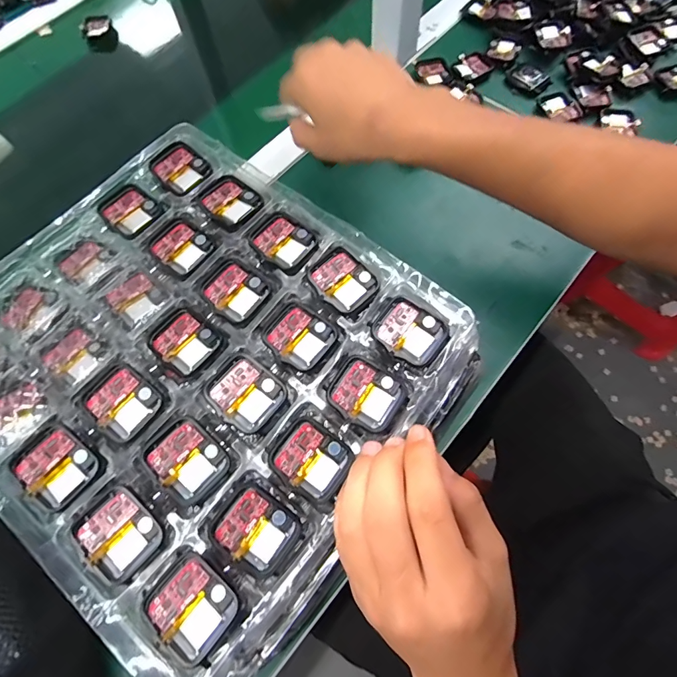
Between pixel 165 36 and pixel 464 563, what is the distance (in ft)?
3.56

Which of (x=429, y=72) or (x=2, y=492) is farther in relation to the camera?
(x=429, y=72)

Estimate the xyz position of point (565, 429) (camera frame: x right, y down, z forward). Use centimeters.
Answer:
(32.5, 13.1, 57.4)

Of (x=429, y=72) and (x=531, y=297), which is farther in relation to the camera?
(x=429, y=72)

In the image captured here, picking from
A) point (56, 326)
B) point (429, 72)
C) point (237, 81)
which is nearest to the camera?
point (56, 326)

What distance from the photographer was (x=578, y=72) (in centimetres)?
45.6

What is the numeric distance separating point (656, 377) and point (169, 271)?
4.185 ft

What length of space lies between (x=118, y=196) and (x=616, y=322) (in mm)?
1235

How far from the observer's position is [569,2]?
1.588 ft

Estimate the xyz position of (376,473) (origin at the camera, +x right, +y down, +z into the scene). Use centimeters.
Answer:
(1.9, 6.9, 20.5)

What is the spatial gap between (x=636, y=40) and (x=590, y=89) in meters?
0.10

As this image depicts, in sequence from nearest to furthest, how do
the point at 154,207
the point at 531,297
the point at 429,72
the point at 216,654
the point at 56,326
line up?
the point at 216,654 < the point at 56,326 < the point at 154,207 < the point at 531,297 < the point at 429,72

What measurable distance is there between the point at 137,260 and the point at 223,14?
52.45 inches

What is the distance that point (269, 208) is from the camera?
0.978 ft

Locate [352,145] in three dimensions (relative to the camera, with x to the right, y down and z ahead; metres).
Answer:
(0.010, -0.148, 0.308)

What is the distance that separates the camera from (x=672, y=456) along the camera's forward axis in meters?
0.99

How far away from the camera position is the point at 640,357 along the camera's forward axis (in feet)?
3.66

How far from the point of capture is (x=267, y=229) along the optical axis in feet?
0.94

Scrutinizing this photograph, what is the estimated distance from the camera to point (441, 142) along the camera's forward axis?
28.5 centimetres

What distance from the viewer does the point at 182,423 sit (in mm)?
233

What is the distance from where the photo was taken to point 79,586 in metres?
0.20

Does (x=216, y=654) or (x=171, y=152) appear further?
(x=171, y=152)

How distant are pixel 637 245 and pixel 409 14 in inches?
13.86
